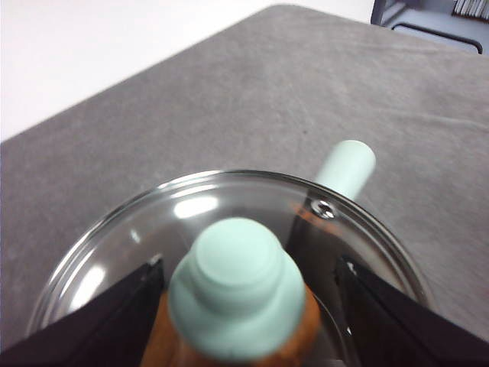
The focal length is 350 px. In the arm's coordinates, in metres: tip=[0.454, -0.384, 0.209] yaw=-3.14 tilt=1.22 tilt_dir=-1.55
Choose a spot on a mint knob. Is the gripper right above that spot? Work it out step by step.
Mint knob: pixel (234, 287)
Where the gripper would land: (253, 267)
Offset right in the image ≈ -0.005 m
Offset up in the image ≈ -0.015 m
Image right, in the arm's axes = (cos(yaw), sin(yaw)) = (cos(-3.14), sin(-3.14)) = (-1.000, -0.002)
Image up, in the arm's axes = (-sin(yaw), cos(yaw)) = (0.002, -1.000)
Move = offset right × image right + offset up × image up = -0.005 × (-1.000, -0.002) + (-0.015) × (0.002, -1.000) = (0.005, 0.015) m
Goal = tip + move = (0.454, -0.384) + (0.005, 0.015) = (0.459, -0.369) m
Length of the move = √(0.005² + 0.015²) = 0.016 m
Lined up (within 0.02 m)? 0.016 < 0.02, so yes
